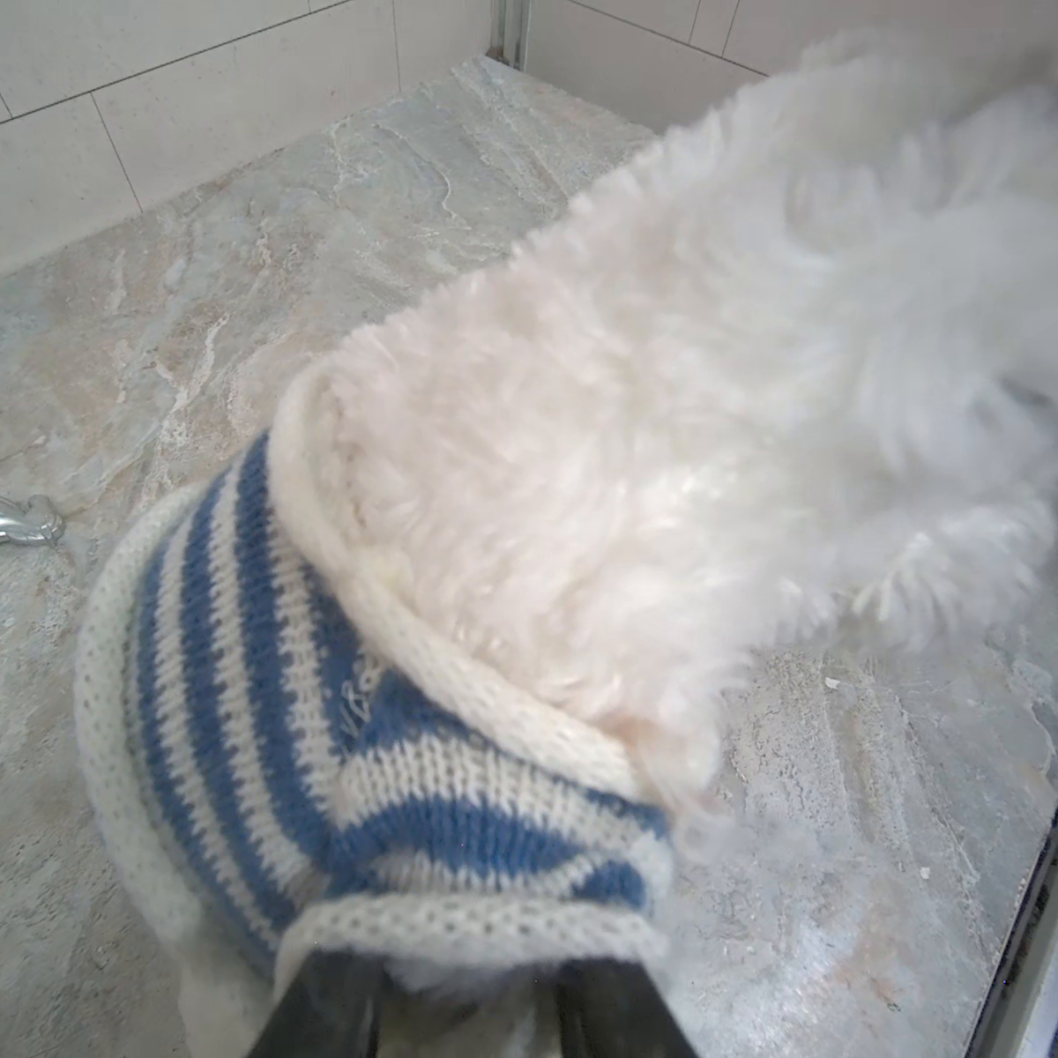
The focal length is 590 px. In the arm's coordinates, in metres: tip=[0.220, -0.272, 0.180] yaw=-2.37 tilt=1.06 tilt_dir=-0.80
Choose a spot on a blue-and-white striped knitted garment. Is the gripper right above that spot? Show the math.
Blue-and-white striped knitted garment: pixel (323, 791)
Going straight down, the gripper lands at: (462, 906)
Offset right in the picture ~ -0.019 m
Offset up in the picture ~ 0.010 m
Picture right, in the arm's axes = (cos(yaw), sin(yaw)) = (cos(-2.37), sin(-2.37)) = (-0.717, -0.697)
Picture up, in the arm's axes = (-sin(yaw), cos(yaw)) = (0.697, -0.717)
Move = offset right * picture right + offset up * picture up = -0.019 * (-0.717, -0.697) + 0.010 * (0.697, -0.717) = (0.021, 0.006) m
Target = tip + move = (0.220, -0.272) + (0.021, 0.006) = (0.241, -0.266) m
Length of the move = sqrt(0.021**2 + 0.006**2) = 0.022 m
Lined up (within 0.02 m)? 0.022 >= 0.02, so no
